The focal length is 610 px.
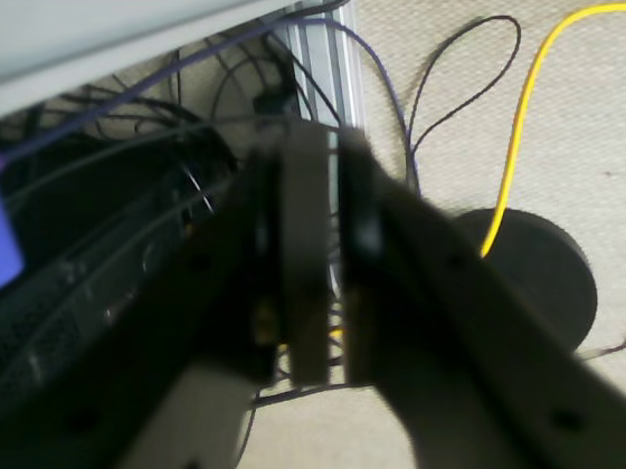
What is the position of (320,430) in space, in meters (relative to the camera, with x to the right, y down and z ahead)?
(0.012, 0.289, 0.922)

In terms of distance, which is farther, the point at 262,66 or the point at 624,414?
the point at 262,66

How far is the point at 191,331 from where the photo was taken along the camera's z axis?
7.2cm

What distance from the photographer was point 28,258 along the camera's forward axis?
1.713ft

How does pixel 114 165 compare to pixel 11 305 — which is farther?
pixel 114 165

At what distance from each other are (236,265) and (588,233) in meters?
0.66

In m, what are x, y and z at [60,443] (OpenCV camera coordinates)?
(-0.023, 0.019, 0.057)

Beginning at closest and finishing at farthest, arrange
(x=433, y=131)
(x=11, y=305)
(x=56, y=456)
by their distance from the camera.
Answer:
(x=56, y=456), (x=11, y=305), (x=433, y=131)

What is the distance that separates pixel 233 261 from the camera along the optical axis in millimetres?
85

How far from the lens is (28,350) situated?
500 mm

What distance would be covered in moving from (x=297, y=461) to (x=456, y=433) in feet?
3.10

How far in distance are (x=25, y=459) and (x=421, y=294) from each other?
0.154 ft

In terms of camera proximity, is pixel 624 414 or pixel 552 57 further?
pixel 552 57

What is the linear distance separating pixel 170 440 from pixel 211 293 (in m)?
0.02

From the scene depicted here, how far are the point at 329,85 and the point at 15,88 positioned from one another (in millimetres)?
459

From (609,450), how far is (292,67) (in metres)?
0.63

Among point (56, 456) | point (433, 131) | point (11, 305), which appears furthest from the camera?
point (433, 131)

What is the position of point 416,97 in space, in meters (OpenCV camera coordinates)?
(0.112, -0.149, 0.654)

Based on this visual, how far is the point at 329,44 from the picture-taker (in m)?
0.62

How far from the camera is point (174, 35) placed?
301 mm

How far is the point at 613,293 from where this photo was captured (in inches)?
27.30

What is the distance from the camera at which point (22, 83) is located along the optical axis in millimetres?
211

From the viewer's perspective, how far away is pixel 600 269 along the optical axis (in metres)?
0.69
